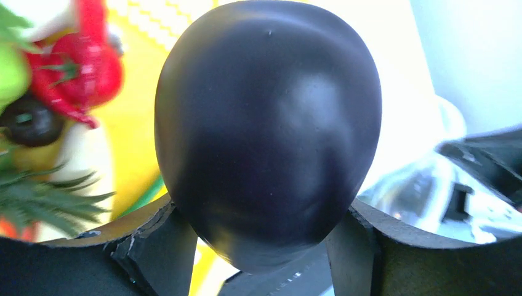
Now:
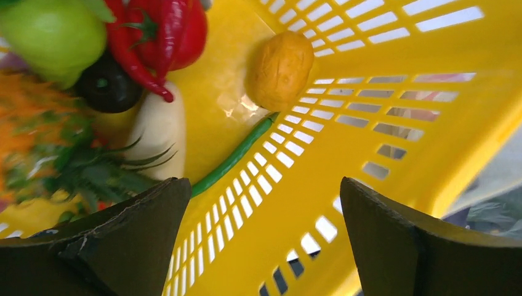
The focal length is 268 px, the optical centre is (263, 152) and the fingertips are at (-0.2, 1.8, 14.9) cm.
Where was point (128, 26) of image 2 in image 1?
[51, 68]
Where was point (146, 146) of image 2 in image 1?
[71, 170]
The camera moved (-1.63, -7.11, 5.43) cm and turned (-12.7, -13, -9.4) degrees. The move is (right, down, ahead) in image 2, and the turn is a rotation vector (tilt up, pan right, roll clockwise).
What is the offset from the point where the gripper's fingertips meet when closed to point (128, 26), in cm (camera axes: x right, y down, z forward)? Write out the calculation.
Same point in image 1: (51, 68)
Lens distortion: small
Corrected for the turn = (51, 68) rotated by (12.7, 13, 9.4) degrees = (140, -15)
Disparity in y = -15 - 26 = -41 px
Pixels from centre = -15 - 152 = -167 px
Depth = (focal length * move down - pixels from centre * move ahead) / disparity = (268 * (-7.11) - (-167) * 5.43) / (-41) = (-1905.48 - (-906.81)) / (-41) = -998.67 / (-41) = 24.4 cm
Right of the camera: about -12.5 cm
Down from the camera: about -11.6 cm
Offset = (right, down, depth) - fingertips = (-12.5, -11.6, 24.4) - (-0.2, 1.8, 14.9) = (-12.3, -13.4, 9.5) cm
Between the fingers? no
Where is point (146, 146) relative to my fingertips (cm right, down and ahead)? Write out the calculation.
Same point in image 1: (71, 170)
Lens distortion: small
Corrected for the turn = (71, 170) rotated by (12.7, 13, 9.4) degrees = (153, 88)
Disparity in y = 88 - 146 = -58 px
Pixels from centre = 88 - 152 = -64 px
Depth = (focal length * move down - pixels from centre * move ahead) / disparity = (268 * (-7.11) - (-64) * 5.43) / (-58) = (-1905.48 - (-347.52)) / (-58) = -1557.96 / (-58) = 26.9 cm
Right of the camera: about -11.9 cm
Down from the camera: about -0.6 cm
Offset = (right, down, depth) - fingertips = (-11.9, -0.6, 26.9) - (-0.2, 1.8, 14.9) = (-11.7, -2.4, 12.0) cm
Between the fingers? no
